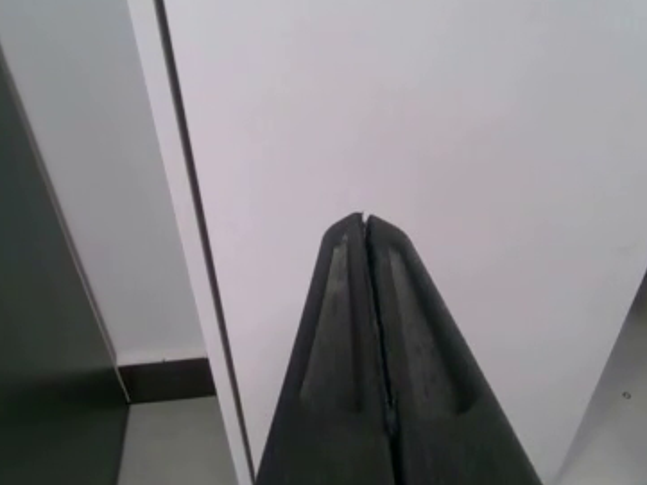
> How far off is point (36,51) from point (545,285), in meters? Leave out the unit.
0.410
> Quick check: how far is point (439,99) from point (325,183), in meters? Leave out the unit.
0.059
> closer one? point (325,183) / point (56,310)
point (325,183)
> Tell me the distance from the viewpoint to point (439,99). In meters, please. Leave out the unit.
0.236
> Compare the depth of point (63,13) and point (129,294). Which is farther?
point (129,294)
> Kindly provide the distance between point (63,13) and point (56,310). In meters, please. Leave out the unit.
0.250
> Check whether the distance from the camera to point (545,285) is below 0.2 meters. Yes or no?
No.
